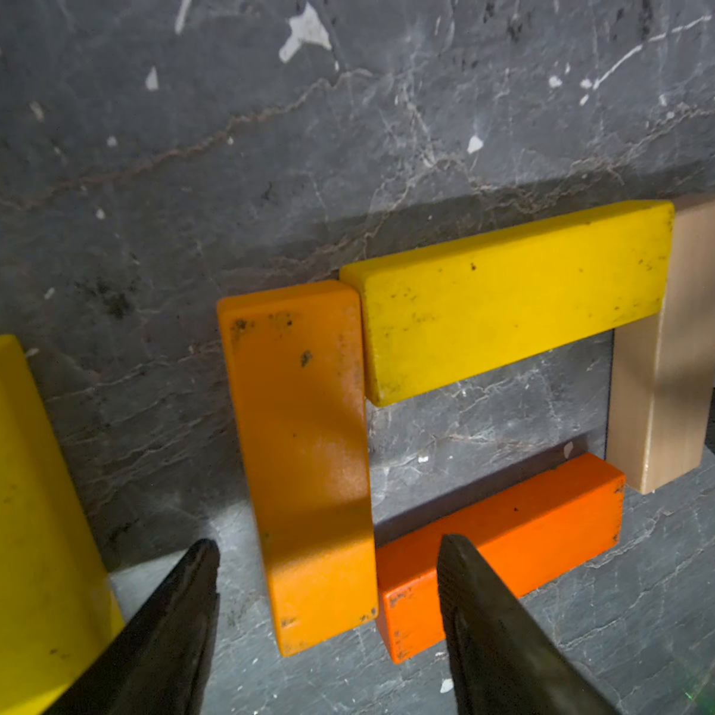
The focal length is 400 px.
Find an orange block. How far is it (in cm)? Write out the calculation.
Pixel: (304, 445)
Opposite edges: (247, 478), (368, 458)
Span in the image = √((368 - 247)² + (478 - 458)²) = 123 px
Actual span ≈ 2.7 cm
Depth = focal length × actual span / span in the image = 400 × 2.7 / 123 = 8.8 cm
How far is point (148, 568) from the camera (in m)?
0.099
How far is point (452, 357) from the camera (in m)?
0.094
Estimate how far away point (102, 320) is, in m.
0.081
